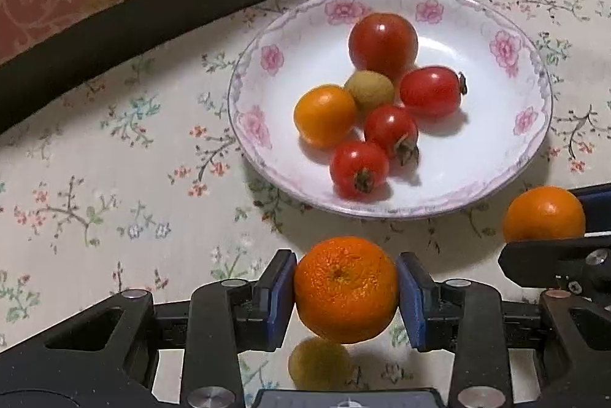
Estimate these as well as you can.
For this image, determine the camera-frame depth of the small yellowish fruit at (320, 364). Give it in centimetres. About 17.5 cm
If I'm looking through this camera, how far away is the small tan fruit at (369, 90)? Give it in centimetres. About 24.8 cm
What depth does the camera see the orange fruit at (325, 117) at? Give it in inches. About 9.4 in
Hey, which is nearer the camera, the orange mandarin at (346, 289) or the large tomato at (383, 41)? The orange mandarin
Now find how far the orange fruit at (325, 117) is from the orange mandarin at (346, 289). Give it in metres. About 0.126 m
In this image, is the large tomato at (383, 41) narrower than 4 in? Yes
